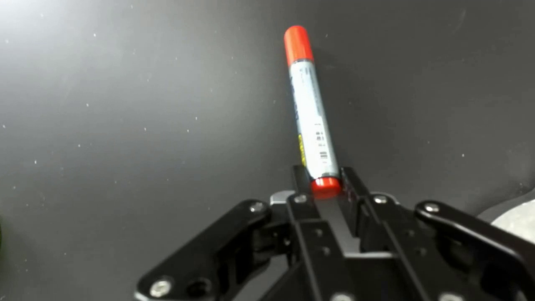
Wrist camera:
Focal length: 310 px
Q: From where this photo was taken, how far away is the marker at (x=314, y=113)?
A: ~17.7 cm
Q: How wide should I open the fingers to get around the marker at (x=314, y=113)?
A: ~1.7 cm
